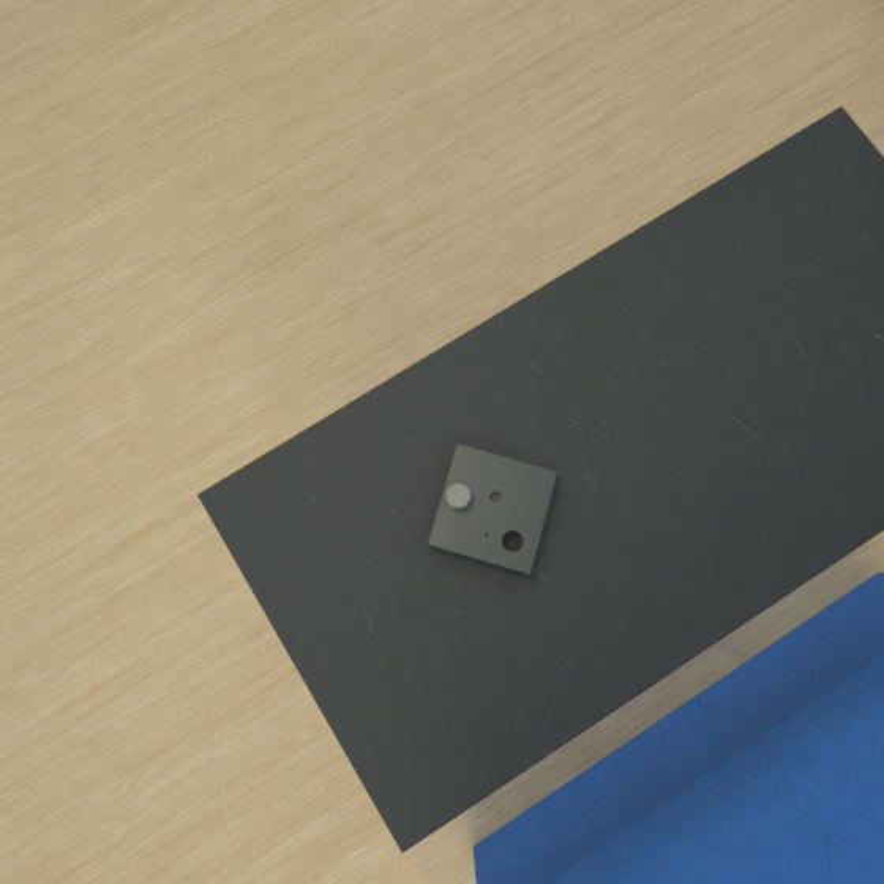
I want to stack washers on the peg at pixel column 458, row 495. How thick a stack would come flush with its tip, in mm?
19 mm
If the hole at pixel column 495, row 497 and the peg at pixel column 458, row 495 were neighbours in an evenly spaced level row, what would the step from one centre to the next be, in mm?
49 mm
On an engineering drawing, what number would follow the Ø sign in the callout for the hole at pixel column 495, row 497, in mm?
15 mm
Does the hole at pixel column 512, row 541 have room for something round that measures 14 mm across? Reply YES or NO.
YES
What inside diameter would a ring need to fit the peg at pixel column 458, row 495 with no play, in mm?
31 mm
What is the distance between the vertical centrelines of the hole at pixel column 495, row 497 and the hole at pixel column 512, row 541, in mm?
62 mm
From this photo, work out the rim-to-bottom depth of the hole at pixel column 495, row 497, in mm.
10 mm
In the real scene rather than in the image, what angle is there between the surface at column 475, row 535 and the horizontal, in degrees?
1°
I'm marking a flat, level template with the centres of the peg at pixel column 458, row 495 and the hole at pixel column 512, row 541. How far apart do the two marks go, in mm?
91 mm
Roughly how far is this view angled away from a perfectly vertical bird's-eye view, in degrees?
13°
